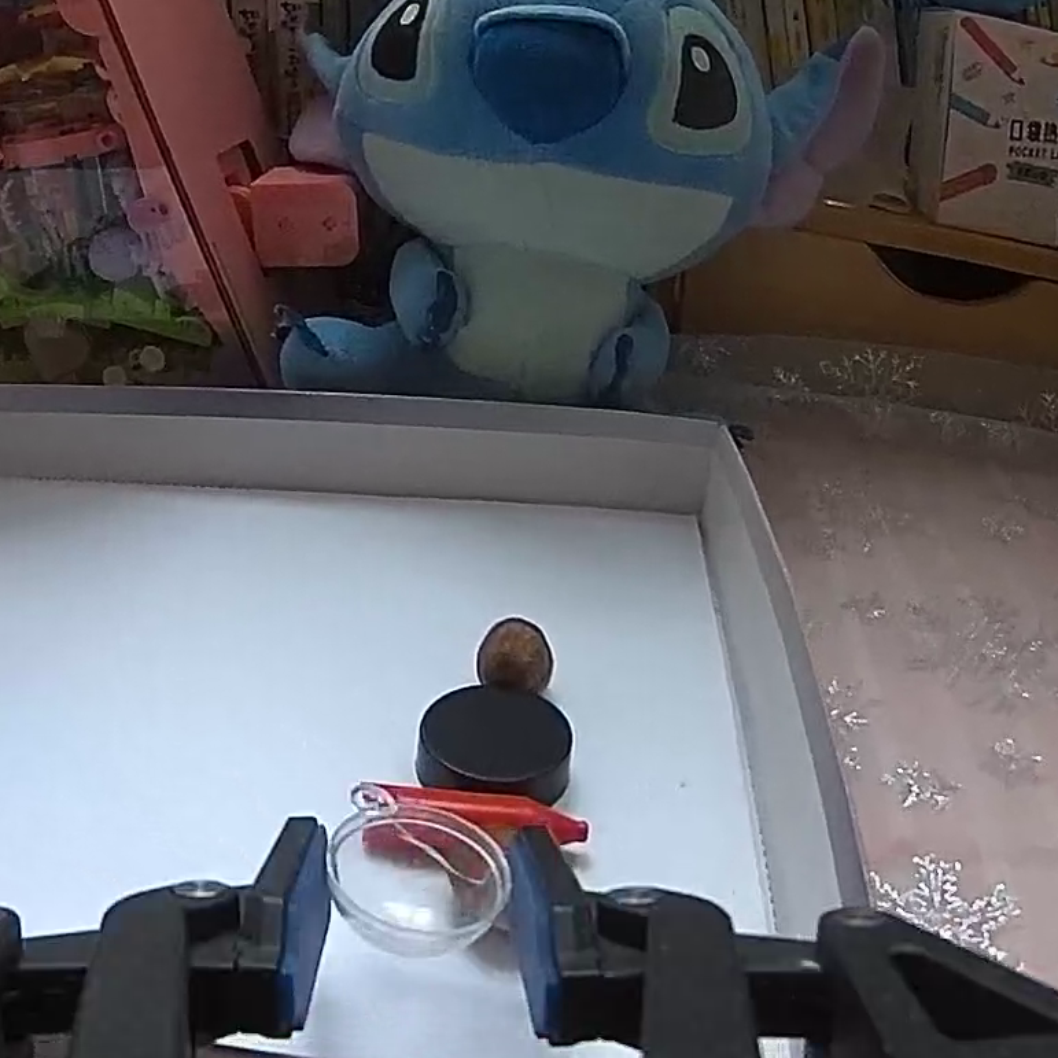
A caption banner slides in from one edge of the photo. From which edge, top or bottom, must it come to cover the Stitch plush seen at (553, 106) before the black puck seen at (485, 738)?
top

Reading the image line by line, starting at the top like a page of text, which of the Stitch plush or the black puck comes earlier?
the Stitch plush

